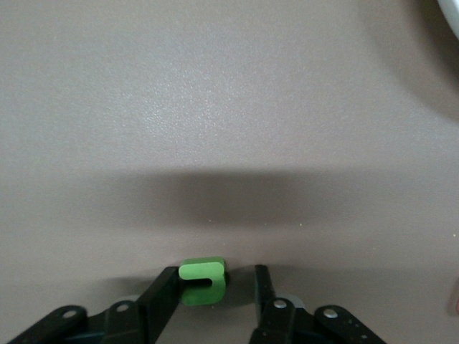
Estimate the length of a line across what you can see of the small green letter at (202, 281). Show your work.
Real size ≈ 2.4 cm
Endpoints: (200, 258), (204, 304)
Apparent size = √((204 - 200)² + (304 - 258)²) = 46 px
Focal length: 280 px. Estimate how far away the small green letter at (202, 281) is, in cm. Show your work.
Depth = focal length · real size / apparent size = 280 · 2.4 / 46 = 14.6 cm
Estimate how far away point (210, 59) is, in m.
0.14
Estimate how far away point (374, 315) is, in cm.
16.0
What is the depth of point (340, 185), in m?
0.15
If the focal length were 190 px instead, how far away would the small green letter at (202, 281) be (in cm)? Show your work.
Depth = focal length · real size / apparent size = 190 · 2.4 / 46 = 9.9 cm
